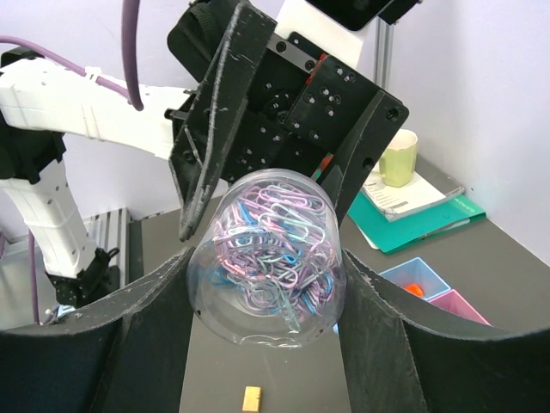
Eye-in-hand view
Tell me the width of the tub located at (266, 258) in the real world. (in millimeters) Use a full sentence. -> The real width of the tub located at (266, 258) is roughly 52 mm.
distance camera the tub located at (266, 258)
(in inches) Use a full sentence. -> Along the camera's viewing axis, the tub located at (266, 258) is 4.4 in out.
